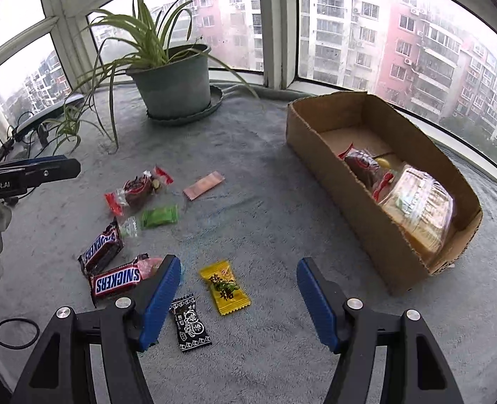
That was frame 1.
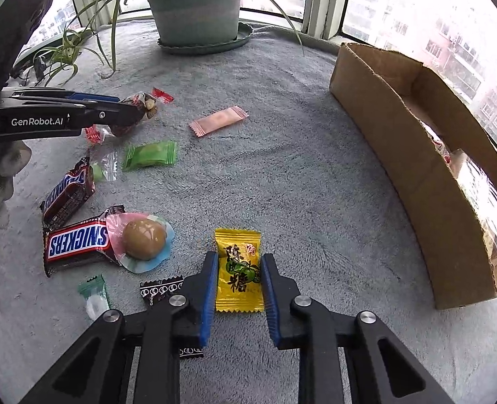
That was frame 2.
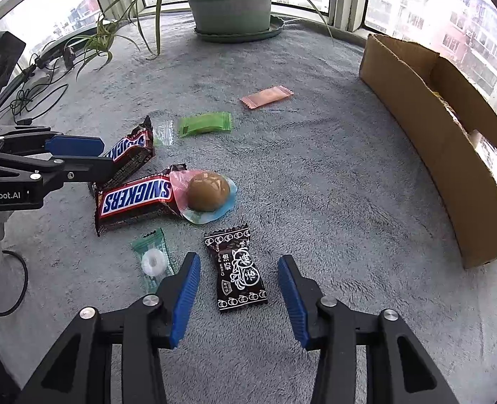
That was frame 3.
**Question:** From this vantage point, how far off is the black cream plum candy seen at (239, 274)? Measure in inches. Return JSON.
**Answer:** {"estimate_in": 4.7}

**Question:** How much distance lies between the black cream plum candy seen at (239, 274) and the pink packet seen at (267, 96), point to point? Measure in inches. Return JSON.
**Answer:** {"estimate_in": 6.4}

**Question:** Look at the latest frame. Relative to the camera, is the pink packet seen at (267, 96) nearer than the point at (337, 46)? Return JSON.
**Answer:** {"estimate": true}

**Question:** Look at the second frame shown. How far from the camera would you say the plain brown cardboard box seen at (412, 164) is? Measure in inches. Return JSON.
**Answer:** {"estimate_in": 4.9}

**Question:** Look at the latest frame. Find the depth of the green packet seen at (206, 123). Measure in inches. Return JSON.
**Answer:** {"estimate_in": 6.9}

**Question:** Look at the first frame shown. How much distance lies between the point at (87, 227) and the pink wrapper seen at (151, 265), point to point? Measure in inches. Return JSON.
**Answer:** {"estimate_in": 5.1}

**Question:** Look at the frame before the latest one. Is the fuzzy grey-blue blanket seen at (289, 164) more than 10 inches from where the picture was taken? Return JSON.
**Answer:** {"estimate": false}

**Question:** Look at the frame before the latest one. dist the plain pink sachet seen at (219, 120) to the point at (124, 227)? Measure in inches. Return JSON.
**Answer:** {"estimate_in": 4.6}

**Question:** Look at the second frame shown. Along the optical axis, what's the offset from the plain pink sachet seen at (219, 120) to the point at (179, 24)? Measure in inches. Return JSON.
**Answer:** {"estimate_in": 1.1}

